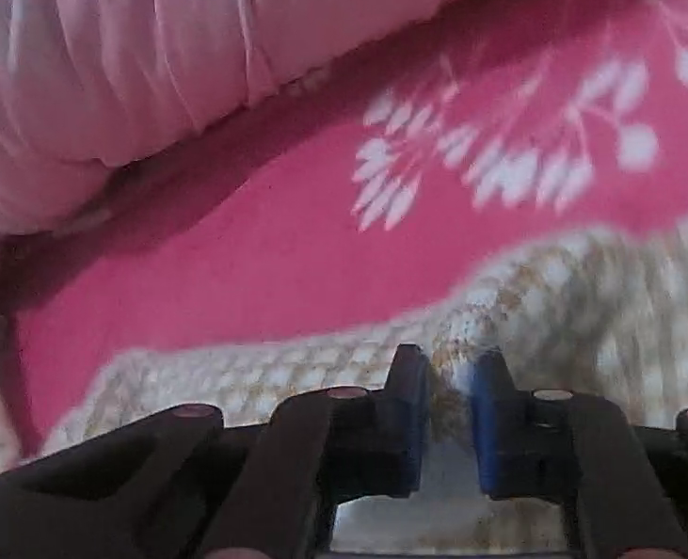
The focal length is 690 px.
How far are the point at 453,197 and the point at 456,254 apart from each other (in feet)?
0.083

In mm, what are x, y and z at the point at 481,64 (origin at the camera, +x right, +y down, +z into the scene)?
(58, -91, 285)

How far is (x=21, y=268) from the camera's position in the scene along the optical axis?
0.537 m

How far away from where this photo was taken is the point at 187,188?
408 mm

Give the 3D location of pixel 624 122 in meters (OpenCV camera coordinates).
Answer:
(0.098, -0.055, 0.229)

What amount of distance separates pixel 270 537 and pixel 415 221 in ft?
0.724

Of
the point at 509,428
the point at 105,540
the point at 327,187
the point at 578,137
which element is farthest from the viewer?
the point at 327,187

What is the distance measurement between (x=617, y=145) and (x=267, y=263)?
0.561 ft

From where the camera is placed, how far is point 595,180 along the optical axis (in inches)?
9.03

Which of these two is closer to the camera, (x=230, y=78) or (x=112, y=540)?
(x=112, y=540)

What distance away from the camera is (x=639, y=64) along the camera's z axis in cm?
23.3

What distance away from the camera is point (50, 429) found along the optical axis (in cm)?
42.4

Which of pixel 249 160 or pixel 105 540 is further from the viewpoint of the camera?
pixel 249 160

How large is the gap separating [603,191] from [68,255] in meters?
0.391

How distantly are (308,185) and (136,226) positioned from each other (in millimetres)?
153

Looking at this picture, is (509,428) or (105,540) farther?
(509,428)

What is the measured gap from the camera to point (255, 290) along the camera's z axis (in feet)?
1.083

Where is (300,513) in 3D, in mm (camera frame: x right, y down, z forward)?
(-5, 24, 70)

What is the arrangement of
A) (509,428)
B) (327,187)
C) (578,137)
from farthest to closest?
(327,187) > (578,137) > (509,428)

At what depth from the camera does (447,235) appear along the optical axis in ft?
0.865

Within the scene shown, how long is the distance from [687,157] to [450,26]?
13.8 cm

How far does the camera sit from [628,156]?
0.223 m

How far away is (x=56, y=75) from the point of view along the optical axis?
11.39 inches
